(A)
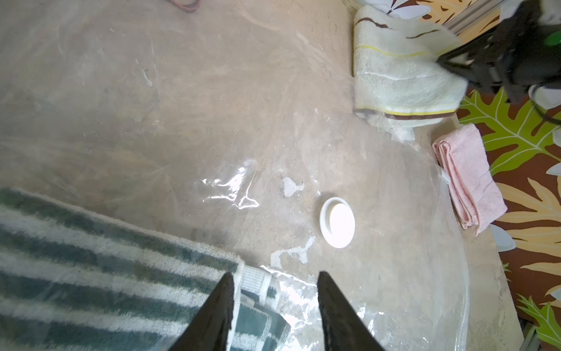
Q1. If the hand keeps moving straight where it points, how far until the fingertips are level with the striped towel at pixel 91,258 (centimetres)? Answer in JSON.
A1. {"estimate_cm": 1.7}

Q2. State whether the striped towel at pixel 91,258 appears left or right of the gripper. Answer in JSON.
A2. {"estimate": "left"}

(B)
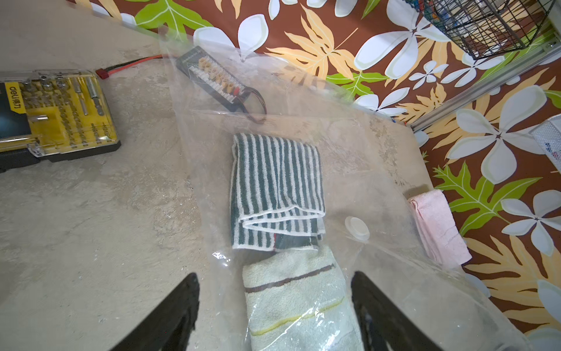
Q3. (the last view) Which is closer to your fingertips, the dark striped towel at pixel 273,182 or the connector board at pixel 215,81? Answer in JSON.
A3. {"estimate": "dark striped towel"}

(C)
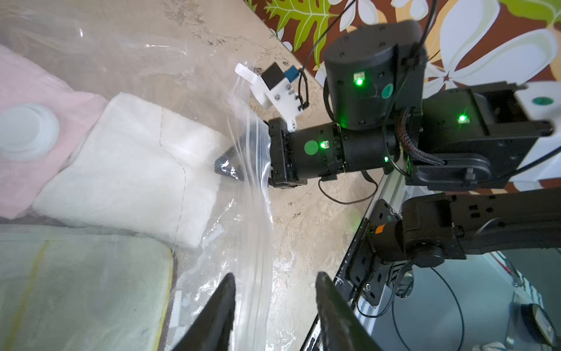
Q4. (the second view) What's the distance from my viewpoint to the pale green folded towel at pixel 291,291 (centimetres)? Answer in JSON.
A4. {"estimate_cm": 29.7}

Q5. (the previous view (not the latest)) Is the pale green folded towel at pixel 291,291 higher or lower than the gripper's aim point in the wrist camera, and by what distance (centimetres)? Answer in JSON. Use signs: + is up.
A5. {"up_cm": -19.7}

